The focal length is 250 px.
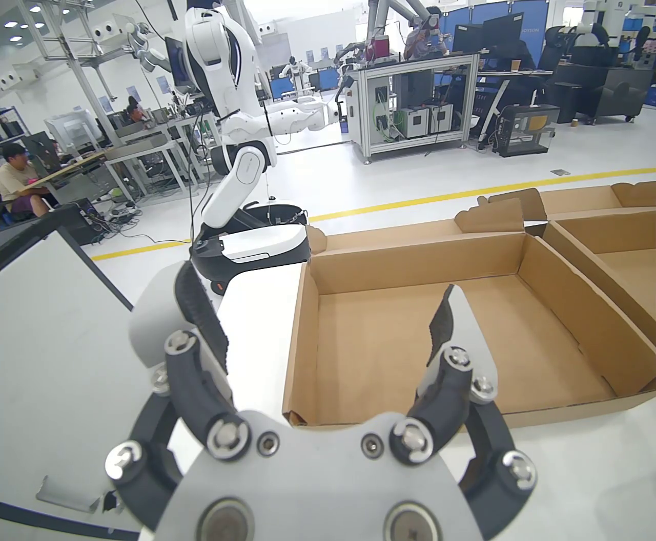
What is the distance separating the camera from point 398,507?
0.046m

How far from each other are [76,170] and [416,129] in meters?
4.239

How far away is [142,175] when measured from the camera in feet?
11.696

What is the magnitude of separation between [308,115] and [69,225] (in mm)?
3168

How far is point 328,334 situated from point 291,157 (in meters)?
3.692

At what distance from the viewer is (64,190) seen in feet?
8.839

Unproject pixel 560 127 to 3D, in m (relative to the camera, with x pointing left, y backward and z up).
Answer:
(-3.086, -2.855, 1.868)

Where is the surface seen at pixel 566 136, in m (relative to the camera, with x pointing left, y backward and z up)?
(-2.913, -2.632, 1.620)

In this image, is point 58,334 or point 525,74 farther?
point 525,74

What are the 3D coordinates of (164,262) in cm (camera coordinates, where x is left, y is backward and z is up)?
(132.9, -206.3, 9.9)

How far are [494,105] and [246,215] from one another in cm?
282.7

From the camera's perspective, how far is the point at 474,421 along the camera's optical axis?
75mm

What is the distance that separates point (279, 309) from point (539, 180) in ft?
8.979

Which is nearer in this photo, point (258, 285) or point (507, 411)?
point (507, 411)

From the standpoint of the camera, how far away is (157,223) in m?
2.715

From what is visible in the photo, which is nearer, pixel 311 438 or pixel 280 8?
pixel 311 438

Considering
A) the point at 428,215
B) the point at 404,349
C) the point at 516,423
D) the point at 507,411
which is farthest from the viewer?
the point at 428,215

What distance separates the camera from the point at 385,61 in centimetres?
244.2

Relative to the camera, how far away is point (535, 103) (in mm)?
2441

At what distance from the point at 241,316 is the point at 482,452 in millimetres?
370

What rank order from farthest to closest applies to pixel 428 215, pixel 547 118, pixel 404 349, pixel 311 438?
pixel 547 118
pixel 428 215
pixel 404 349
pixel 311 438

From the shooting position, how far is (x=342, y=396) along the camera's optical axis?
0.868 ft

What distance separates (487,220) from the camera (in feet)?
1.327
